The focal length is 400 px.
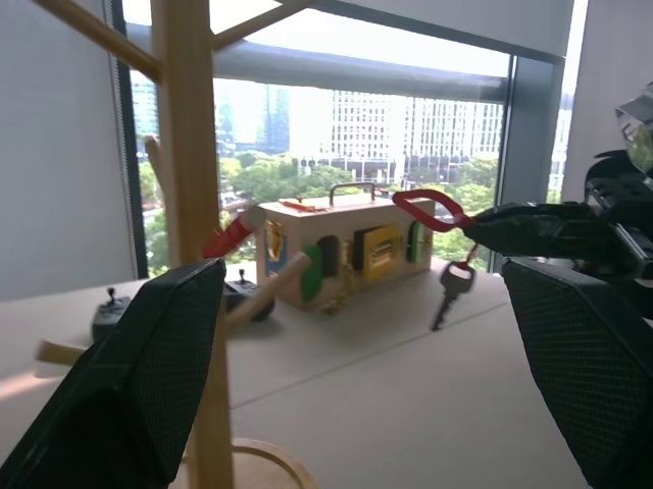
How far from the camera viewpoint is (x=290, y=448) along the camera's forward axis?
0.299m

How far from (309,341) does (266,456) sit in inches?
7.55

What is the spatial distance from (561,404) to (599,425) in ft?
0.036

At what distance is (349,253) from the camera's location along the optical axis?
1.925 feet

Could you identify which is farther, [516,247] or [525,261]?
[516,247]

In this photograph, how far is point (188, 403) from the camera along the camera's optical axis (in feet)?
0.248

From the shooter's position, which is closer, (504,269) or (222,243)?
(504,269)

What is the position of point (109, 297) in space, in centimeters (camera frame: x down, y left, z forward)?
(7.1, 29.7, 55.2)

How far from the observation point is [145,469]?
0.064 metres

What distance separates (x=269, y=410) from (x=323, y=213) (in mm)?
279

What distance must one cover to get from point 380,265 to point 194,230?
1.559 feet

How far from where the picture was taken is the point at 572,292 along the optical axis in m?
0.073

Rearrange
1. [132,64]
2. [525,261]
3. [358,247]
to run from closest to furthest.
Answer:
[525,261], [132,64], [358,247]

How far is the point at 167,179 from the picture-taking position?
17.0 centimetres

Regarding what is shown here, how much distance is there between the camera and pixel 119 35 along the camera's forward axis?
152 millimetres

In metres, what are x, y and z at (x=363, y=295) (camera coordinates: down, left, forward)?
(0.074, -0.057, 0.600)

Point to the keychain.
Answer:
(433,211)

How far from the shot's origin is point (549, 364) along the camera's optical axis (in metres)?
0.082
